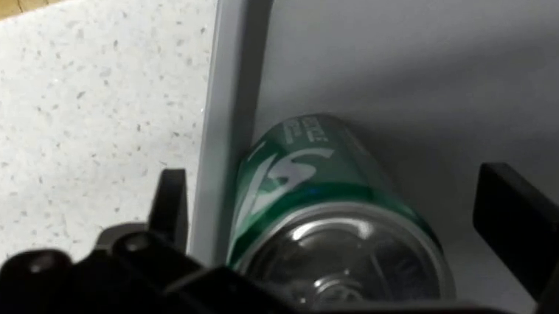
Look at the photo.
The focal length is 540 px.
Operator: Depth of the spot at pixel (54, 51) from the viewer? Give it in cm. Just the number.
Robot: 22.8
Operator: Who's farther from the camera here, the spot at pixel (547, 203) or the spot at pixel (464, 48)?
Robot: spot at pixel (464, 48)
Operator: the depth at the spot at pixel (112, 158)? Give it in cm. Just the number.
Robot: 23.9
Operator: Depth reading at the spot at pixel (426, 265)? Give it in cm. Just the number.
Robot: 15.1
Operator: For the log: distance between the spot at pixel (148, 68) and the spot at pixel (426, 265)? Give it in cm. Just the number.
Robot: 14.2
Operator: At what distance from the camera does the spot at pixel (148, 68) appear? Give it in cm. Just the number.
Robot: 23.1
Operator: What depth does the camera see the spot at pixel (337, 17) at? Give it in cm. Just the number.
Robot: 22.9
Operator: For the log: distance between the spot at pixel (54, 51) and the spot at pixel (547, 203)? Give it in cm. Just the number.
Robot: 19.4
